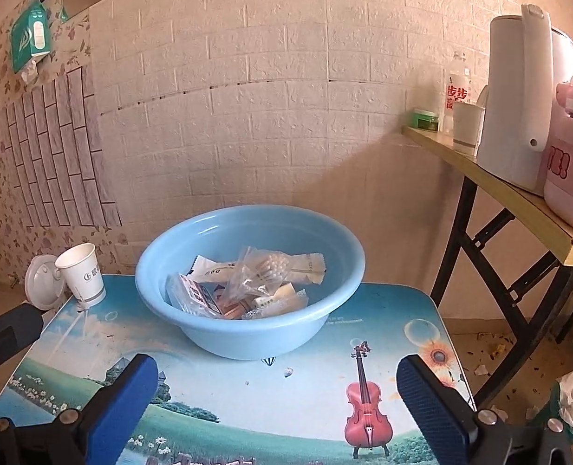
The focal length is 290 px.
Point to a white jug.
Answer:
(520, 102)

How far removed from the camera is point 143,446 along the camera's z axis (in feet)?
0.59

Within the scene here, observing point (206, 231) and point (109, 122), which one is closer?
point (206, 231)

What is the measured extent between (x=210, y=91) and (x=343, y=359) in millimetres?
693

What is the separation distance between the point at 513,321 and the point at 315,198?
0.58 m

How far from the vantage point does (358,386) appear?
25.2 cm

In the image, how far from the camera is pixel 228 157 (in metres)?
0.75

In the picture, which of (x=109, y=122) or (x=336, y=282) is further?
(x=109, y=122)

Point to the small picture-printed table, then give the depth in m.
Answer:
[276,417], 0.222 m

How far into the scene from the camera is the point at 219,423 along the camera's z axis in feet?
0.70

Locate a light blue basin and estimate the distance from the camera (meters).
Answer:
[155,259], 0.318 meters

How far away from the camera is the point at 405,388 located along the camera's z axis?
0.08 metres

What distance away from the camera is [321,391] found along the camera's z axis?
0.818 feet

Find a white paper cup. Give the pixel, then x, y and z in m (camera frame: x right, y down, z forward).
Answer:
(83, 275), at (-0.302, 0.054, 0.342)

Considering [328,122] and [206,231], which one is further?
[328,122]

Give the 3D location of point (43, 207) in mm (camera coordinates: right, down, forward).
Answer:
(-1026, -155, 882)

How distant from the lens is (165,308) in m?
0.22

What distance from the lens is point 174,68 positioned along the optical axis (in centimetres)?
63.7

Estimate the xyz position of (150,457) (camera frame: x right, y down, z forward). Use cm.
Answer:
(-12.3, 19.7, 17.2)

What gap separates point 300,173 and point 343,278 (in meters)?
0.50

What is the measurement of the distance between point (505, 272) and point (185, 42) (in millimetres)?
1225
